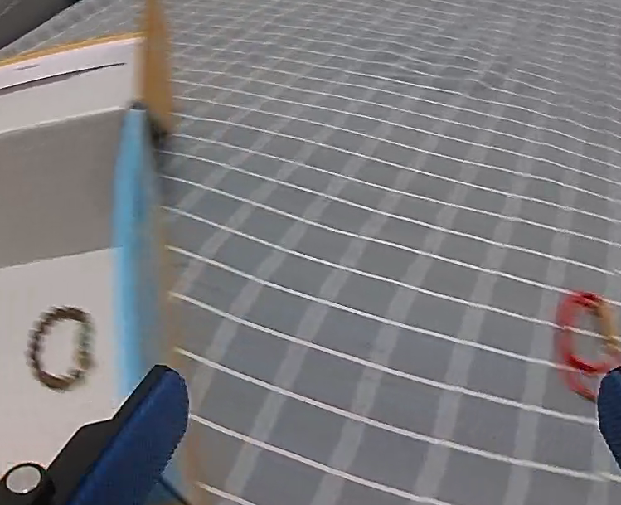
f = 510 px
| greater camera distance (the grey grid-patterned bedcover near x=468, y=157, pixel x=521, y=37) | pixel x=521, y=37 |
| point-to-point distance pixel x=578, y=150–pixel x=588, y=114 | 4.0 inches |
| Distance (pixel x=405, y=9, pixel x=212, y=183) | 21.7 inches |
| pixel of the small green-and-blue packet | not visible |
